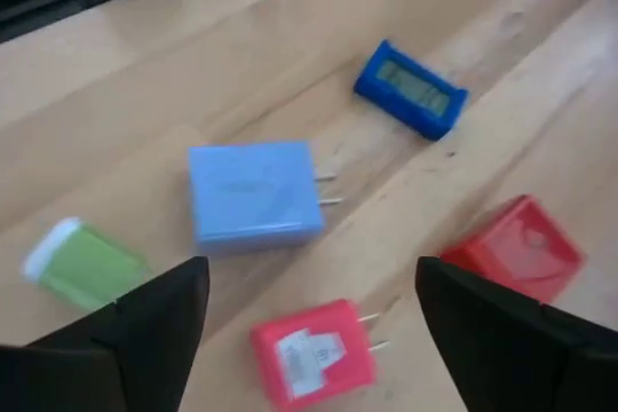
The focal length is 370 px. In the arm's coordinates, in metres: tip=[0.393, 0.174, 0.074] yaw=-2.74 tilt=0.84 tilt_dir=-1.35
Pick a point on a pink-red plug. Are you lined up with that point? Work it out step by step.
Pink-red plug: pixel (316, 350)
Going straight down, the gripper lands at: (270, 312)
Error right in the image ≈ 0.009 m
Error up in the image ≈ -0.019 m
Image right, in the arm's axes = (cos(yaw), sin(yaw)) = (cos(-2.74), sin(-2.74)) = (-0.920, -0.391)
Image up, in the arm's axes = (-sin(yaw), cos(yaw)) = (0.391, -0.920)
Move = error right × image right + error up × image up = 0.009 × (-0.920, -0.391) + (-0.019) × (0.391, -0.920) = (-0.016, 0.014) m
Target = tip + move = (0.393, 0.174) + (-0.016, 0.014) = (0.377, 0.188) m
Distance to move = √((-0.016)² + 0.014²) = 0.021 m
Lined up (within 0.02 m)? 0.021 ≥ 0.02, so no
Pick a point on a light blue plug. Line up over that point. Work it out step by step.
Light blue plug: pixel (251, 191)
Going straight down, the gripper lands at: (270, 312)
Error right in the image ≈ -0.015 m
Error up in the image ≈ 0.043 m
Image right, in the arm's axes = (cos(yaw), sin(yaw)) = (cos(-2.74), sin(-2.74)) = (-0.920, -0.391)
Image up, in the arm's axes = (-sin(yaw), cos(yaw)) = (0.391, -0.920)
Move = error right × image right + error up × image up = -0.015 × (-0.920, -0.391) + 0.043 × (0.391, -0.920) = (0.031, -0.034) m
Target = tip + move = (0.393, 0.174) + (0.031, -0.034) = (0.424, 0.140) m
Distance to move = √(0.031² + (-0.034)²) = 0.046 m
Lined up before moving (within 0.02 m)? 0.046 ≥ 0.02, so no
